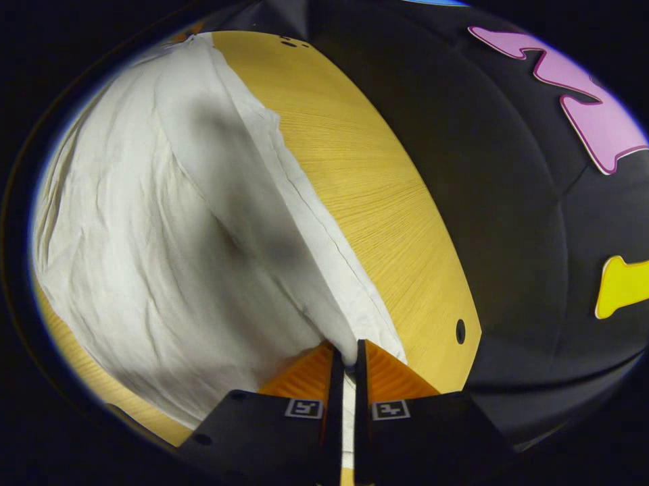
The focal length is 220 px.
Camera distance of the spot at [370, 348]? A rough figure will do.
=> Estimated at 5 inches.
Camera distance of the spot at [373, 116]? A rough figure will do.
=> Estimated at 15 inches.
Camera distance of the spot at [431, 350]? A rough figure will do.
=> Estimated at 9 inches.
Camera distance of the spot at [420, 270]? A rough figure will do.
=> Estimated at 11 inches.
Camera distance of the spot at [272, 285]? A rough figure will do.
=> Estimated at 5 inches.
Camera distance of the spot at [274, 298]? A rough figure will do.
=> Estimated at 5 inches.
